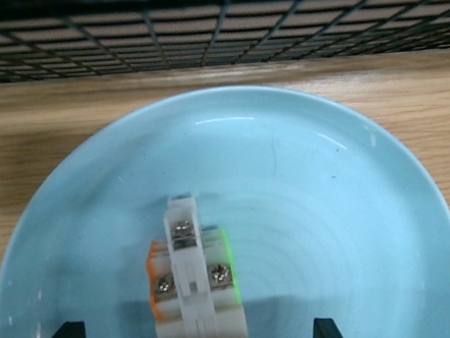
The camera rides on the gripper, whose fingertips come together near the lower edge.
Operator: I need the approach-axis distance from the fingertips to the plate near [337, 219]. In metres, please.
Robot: 0.008 m.
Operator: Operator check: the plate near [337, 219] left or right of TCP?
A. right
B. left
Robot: A. right
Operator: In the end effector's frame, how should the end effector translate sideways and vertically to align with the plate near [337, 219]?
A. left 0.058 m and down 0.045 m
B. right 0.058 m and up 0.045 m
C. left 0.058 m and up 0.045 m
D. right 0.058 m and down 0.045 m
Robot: B. right 0.058 m and up 0.045 m
